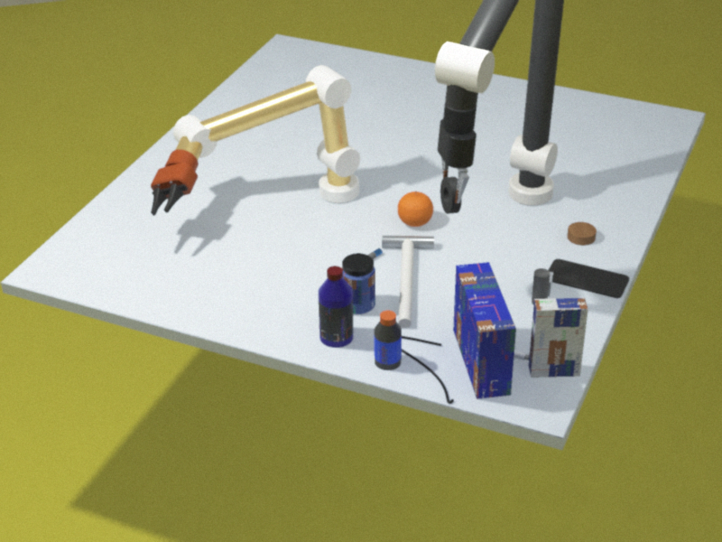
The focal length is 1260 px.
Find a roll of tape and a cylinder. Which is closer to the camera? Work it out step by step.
Roll of tape: at (449, 195), depth ≈ 236.9 cm
Cylinder: at (581, 233), depth ≈ 267.2 cm
Depths: 236.9 < 267.2
Closer: roll of tape
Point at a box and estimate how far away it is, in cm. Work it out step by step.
Location: (558, 337)
Edges: (531, 335), (584, 340)
Span in the image = √((584 - 531)² + (340 - 335)²) = 53 px
Real span ≈ 9.8 cm
Depth = focal length · real span / span in the image = 1260 · 9.8 / 53 = 233.0 cm
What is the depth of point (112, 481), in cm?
310.8
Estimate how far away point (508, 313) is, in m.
2.229
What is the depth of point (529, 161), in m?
2.745
